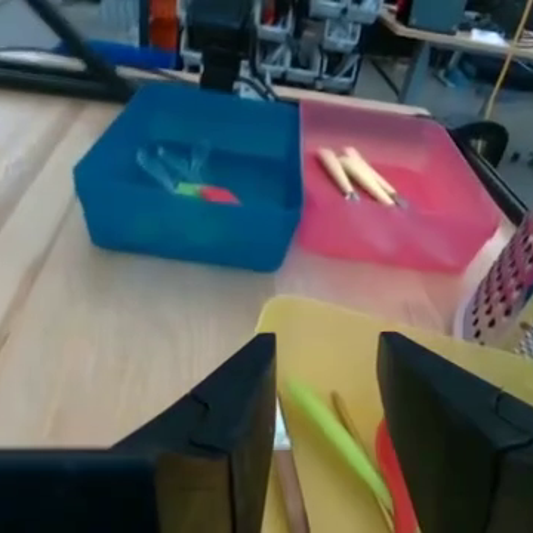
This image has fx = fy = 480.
As far as I can tell, the green spoon at pixel (336, 436) is 11.1 in from the camera.
Seen from the wrist camera, the green spoon at pixel (336, 436) sits off the gripper axis vertically, at 5.2 in down.
To center on the green spoon at pixel (336, 436), the arm must translate right.
